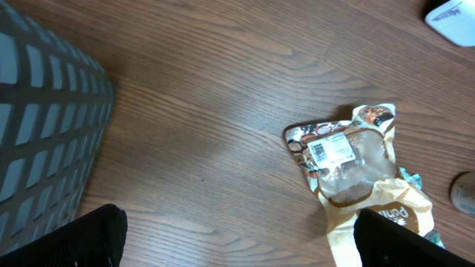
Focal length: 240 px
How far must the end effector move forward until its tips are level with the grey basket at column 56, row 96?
Around 0.095 metres to go.

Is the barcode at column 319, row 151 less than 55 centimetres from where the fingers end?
yes

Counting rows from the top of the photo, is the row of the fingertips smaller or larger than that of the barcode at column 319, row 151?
The row number is larger for the fingertips.

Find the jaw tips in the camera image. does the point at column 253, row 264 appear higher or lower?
The point at column 253, row 264 is lower in the camera image.

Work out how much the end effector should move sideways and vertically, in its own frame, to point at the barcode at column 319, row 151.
It's 0.108 metres right and 0.090 metres down.

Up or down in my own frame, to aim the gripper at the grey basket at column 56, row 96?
Go up.

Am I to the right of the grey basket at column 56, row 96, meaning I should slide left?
yes

